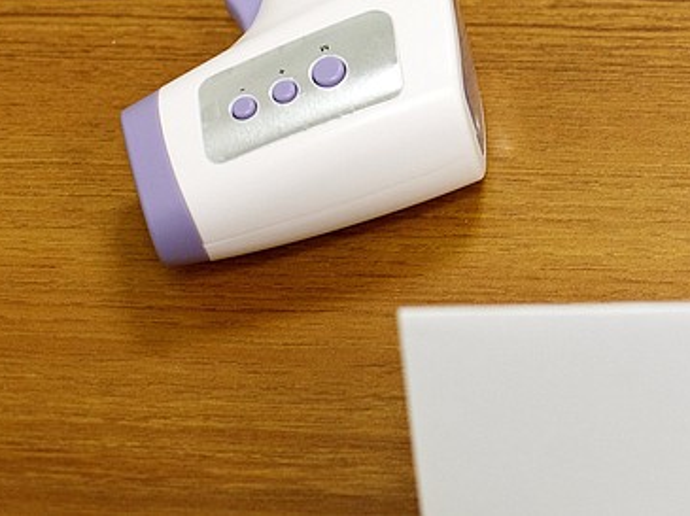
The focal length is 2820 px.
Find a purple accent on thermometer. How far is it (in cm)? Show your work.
Pixel: (159, 186)
Endpoints: (133, 104), (184, 263)
Size in pixels = sqrt((184 - 133)**2 + (263 - 104)**2) = 167 px
Actual size ~ 4.7 cm
Distance = focal length * actual size / size in pixels = 2820 * 4.7 / 167 = 79.4 cm
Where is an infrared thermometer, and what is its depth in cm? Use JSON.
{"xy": [322, 21], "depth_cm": 81.5}
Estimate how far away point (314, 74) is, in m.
0.797
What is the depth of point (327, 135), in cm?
78.7
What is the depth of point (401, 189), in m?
0.802
